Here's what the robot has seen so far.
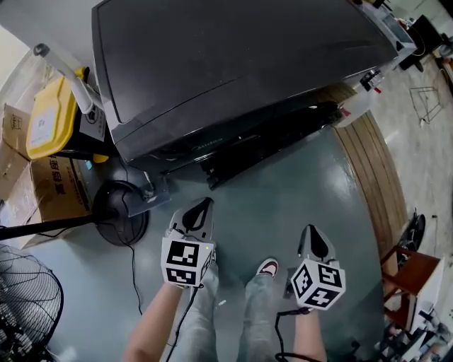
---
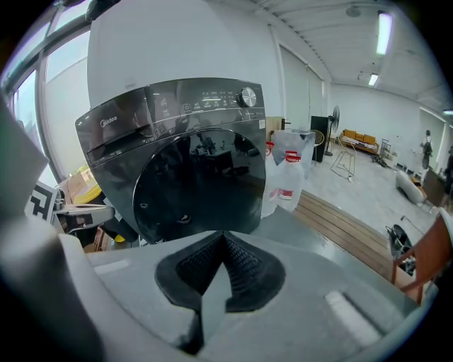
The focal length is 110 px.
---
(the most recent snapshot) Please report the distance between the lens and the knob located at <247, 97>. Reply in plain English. About 11 in.
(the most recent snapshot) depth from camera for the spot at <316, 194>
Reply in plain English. That's 48 in.
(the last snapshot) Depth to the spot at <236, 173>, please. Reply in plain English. The depth is 15 in.
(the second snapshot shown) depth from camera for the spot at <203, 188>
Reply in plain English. 13 in or so.
